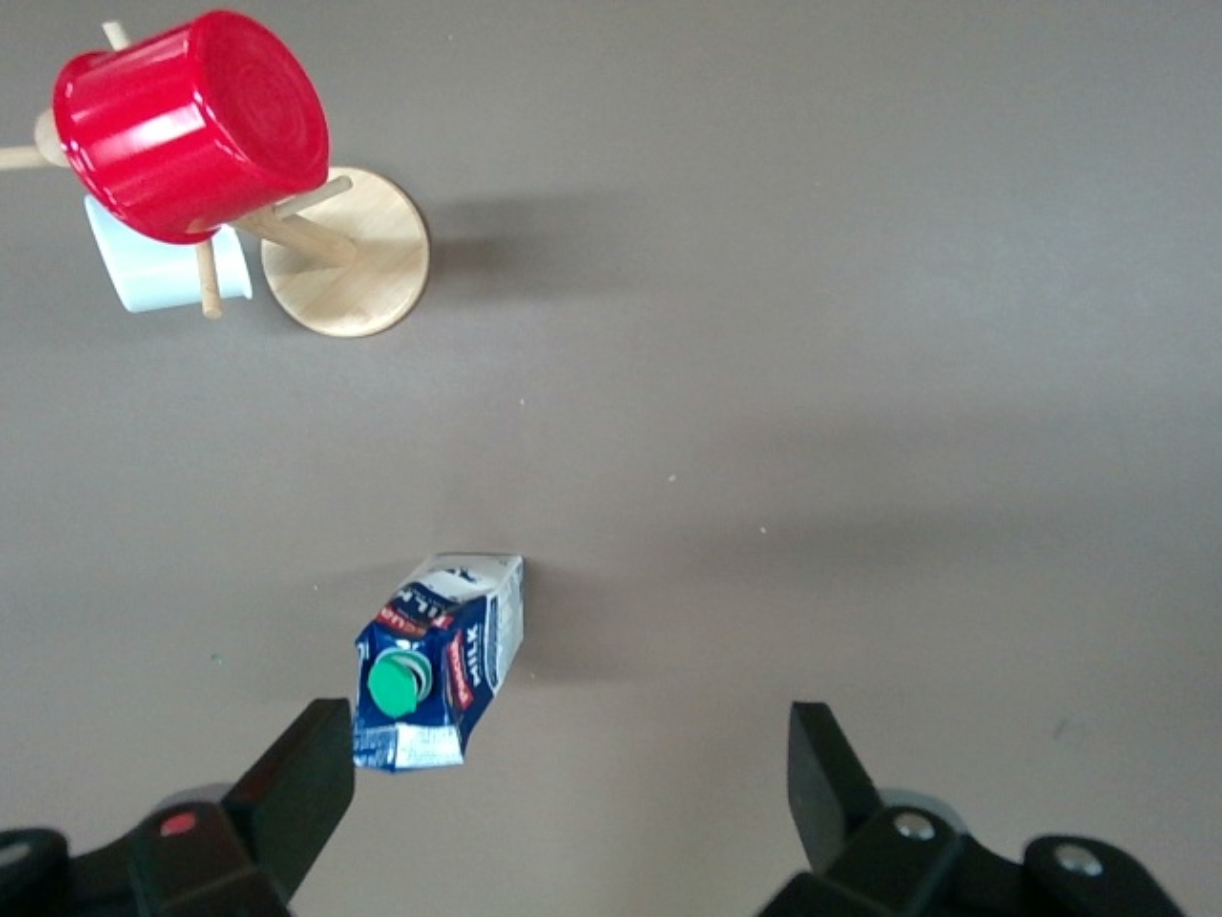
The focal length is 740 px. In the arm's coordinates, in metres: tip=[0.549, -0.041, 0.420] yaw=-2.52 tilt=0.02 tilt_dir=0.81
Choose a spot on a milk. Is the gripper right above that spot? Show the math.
Milk: pixel (436, 658)
Where the gripper would land: (612, 496)
Gap right in the image ≈ -0.096 m
Gap up in the image ≈ -0.065 m
Image right, in the arm's axes = (cos(yaw), sin(yaw)) = (cos(-2.52), sin(-2.52)) = (-0.813, -0.582)
Image up, in the arm's axes = (-sin(yaw), cos(yaw)) = (0.582, -0.813)
Move = gap right × image right + gap up × image up = -0.096 × (-0.813, -0.582) + (-0.065) × (0.582, -0.813) = (0.040, 0.109) m
New position = tip + move = (0.549, -0.041) + (0.040, 0.109) = (0.589, 0.068) m
Distance to move = √(0.040² + 0.109²) = 0.116 m
Lined up (within 0.02 m)? 0.116 ≥ 0.02, so no
